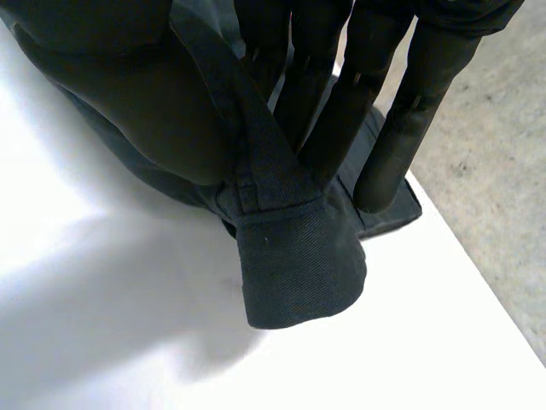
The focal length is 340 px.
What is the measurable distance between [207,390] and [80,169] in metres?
0.137

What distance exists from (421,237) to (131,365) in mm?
431

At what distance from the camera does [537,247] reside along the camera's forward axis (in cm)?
52.8

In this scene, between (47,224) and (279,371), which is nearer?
(47,224)

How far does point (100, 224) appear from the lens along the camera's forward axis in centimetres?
17.9

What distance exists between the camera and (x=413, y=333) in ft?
1.064

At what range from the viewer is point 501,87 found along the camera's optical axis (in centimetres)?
53.2

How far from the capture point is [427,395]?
0.938 ft

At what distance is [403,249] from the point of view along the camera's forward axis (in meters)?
0.413

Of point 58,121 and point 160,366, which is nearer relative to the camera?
point 160,366

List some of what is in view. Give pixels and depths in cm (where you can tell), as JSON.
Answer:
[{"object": "cloth", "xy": [294, 255]}, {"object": "white table", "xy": [127, 342], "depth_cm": 15.8}]

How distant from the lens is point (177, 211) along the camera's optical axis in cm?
21.6

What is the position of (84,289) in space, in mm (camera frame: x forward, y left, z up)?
(158, 88, -41)

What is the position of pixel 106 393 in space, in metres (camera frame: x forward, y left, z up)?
(0.142, 0.070, -0.081)

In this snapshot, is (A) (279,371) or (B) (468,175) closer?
(A) (279,371)

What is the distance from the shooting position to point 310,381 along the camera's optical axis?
214mm

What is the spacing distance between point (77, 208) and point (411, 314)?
1.039 feet

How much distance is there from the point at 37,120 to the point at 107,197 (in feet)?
0.186
